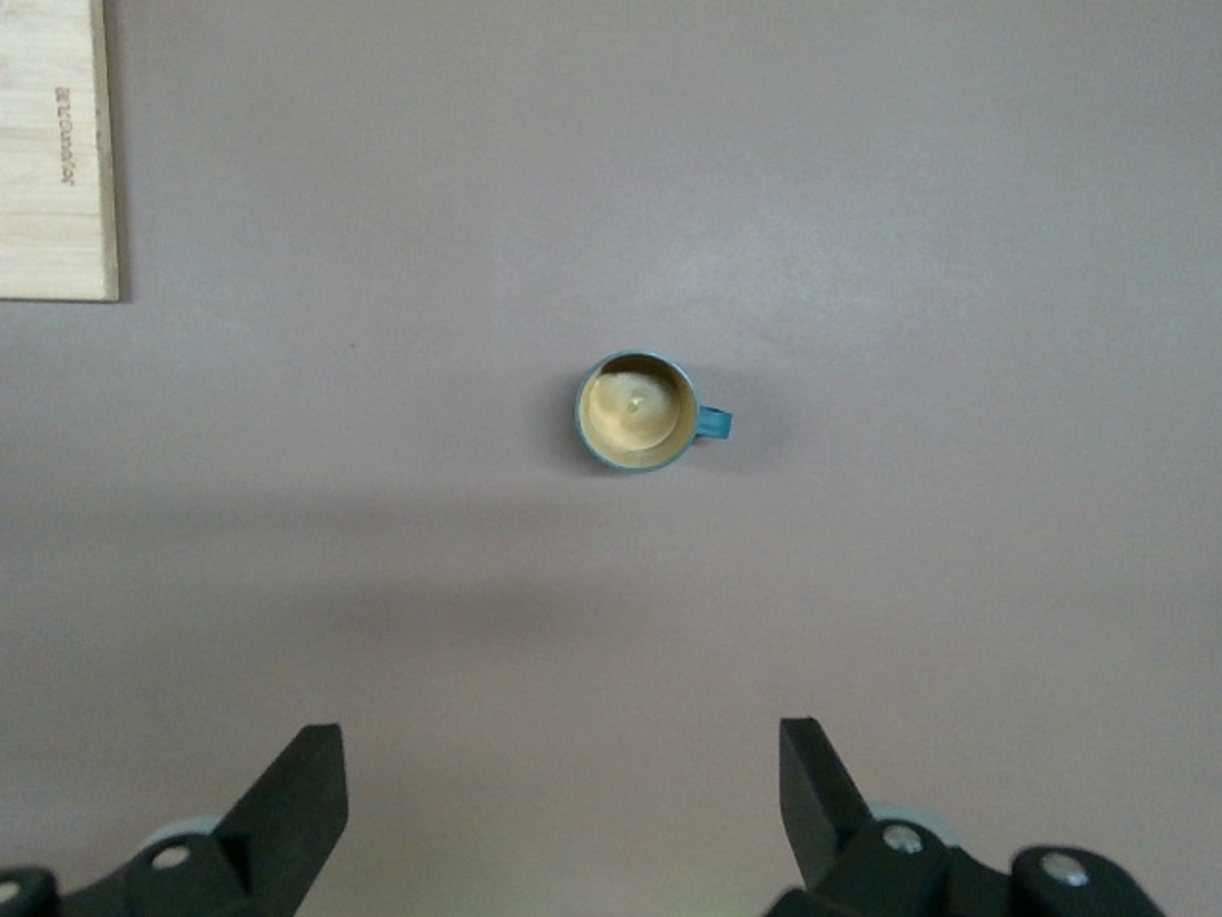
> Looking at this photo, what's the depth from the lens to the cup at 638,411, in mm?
582 millimetres.
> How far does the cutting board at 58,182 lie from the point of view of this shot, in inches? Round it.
22 inches.
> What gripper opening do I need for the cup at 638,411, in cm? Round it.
9 centimetres.
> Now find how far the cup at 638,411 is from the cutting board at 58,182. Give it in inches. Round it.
18 inches.
